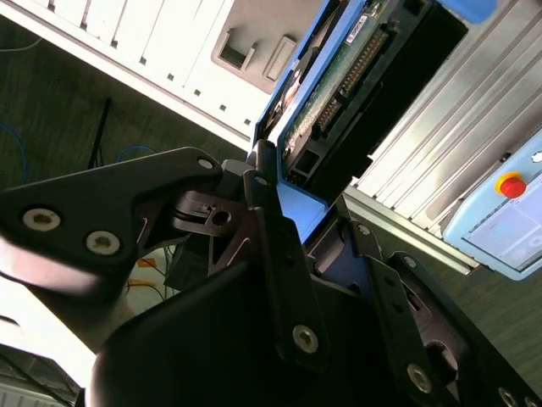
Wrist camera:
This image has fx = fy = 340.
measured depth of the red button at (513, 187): 46.0 centimetres
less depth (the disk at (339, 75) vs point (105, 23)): the disk at (339, 75)
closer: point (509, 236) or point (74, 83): point (509, 236)
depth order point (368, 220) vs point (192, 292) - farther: point (368, 220)
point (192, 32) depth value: 42.2 centimetres
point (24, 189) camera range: 7.1 centimetres
